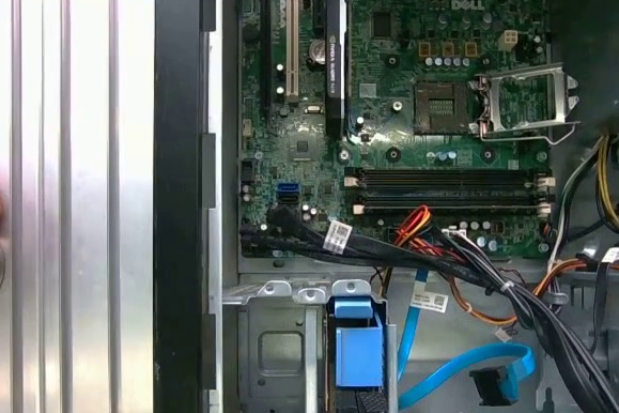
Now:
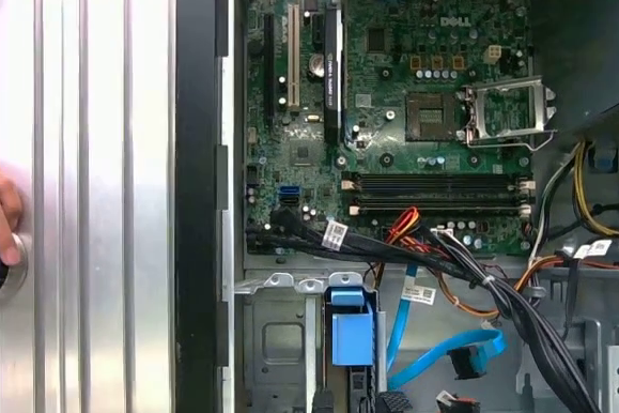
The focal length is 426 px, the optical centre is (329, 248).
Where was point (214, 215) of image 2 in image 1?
[199, 214]
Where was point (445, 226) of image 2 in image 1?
[457, 226]
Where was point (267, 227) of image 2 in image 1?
[264, 227]
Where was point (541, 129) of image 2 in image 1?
[562, 121]
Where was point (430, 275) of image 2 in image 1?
[441, 280]
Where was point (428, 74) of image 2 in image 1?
[438, 61]
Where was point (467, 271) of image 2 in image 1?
[484, 276]
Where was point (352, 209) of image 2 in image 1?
[356, 207]
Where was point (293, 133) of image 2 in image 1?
[292, 125]
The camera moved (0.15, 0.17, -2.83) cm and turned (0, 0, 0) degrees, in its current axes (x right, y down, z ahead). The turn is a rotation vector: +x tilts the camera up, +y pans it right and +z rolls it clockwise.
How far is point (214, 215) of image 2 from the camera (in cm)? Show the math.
Match in image 1: (199, 214)
Lens distortion: small
With the camera's turn undone = (199, 214) rotated by (0, 0, 0) degrees = (199, 214)
Disparity in x = 199 - 214 = -15 px
Pixels from centre = 199 - 329 = -130 px
Depth = (focal length * move right - pixels from centre * move ahead) / disparity = (426 * 0.15 - (-130) * (-2.83)) / (-15) = (63.9 - 367.9) / (-15) = -304 / (-15) = 20.3 cm
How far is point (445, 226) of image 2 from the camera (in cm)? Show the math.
Match in image 1: (457, 226)
Lens distortion: small
With the camera's turn undone = (457, 226) rotated by (0, 0, 0) degrees = (457, 226)
Disparity in x = 457 - 445 = 12 px
Pixels from centre = 457 - 329 = 128 px
Depth = (focal length * move right - pixels from centre * move ahead) / disparity = (426 * 0.15 - 128 * (-2.83)) / 12 = (63.9 - (-362.24)) / 12 = 426.14 / 12 = 35.5 cm
